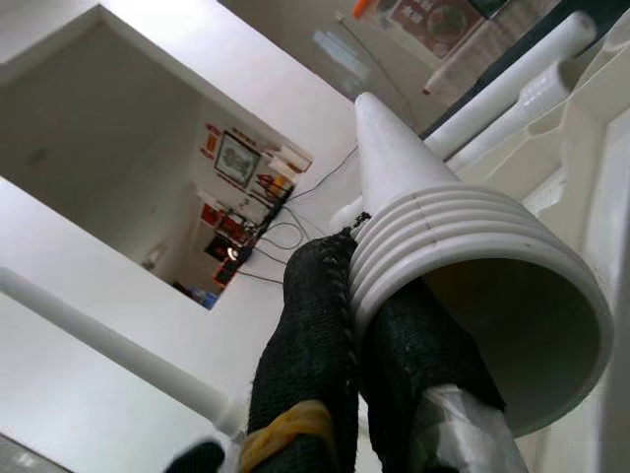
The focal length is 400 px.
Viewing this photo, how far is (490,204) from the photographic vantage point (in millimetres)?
71

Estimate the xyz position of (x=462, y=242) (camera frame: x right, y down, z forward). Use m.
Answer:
(0.024, 0.001, 0.063)

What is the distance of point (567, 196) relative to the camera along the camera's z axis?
25.4cm

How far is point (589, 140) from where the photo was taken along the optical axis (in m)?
0.274

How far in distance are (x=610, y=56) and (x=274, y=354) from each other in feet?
1.169

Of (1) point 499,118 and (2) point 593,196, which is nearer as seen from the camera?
(2) point 593,196

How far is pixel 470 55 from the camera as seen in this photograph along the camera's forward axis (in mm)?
880

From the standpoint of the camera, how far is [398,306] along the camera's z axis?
0.200 ft

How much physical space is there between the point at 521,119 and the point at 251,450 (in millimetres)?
388

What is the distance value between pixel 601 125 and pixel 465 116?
18.4cm

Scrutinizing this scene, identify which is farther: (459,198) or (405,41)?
(405,41)

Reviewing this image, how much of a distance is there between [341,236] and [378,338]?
0.092ft

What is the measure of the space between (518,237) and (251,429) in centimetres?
5.3

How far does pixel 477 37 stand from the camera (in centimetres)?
84.9

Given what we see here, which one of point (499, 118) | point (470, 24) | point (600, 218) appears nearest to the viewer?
point (600, 218)

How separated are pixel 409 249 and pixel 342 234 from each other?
2.3cm

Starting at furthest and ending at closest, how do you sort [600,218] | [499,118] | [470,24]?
[470,24]
[499,118]
[600,218]

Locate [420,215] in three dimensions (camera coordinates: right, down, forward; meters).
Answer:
(0.019, -0.003, 0.072)

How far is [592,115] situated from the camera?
0.930ft

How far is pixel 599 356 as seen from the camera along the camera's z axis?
69 mm

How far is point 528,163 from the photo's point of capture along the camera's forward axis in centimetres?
32.8

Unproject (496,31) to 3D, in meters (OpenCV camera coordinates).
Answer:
(0.386, -0.428, 0.825)

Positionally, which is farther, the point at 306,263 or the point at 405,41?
the point at 405,41
